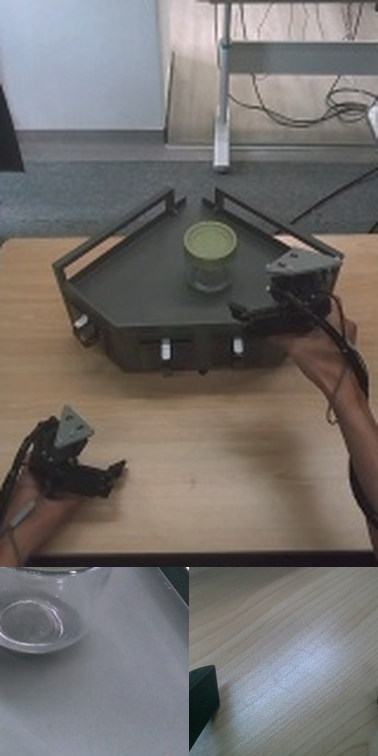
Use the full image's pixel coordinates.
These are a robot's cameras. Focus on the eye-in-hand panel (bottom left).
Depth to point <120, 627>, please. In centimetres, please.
The camera is 22.7 cm from point <120, 627>.

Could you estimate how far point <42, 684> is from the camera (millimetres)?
That's 177 mm.

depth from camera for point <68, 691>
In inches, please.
Around 7.1 in.

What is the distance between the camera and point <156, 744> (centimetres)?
Roughly 17.3 cm from the viewpoint.

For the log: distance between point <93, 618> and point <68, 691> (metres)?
I get 0.067 m.

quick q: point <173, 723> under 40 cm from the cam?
Yes.

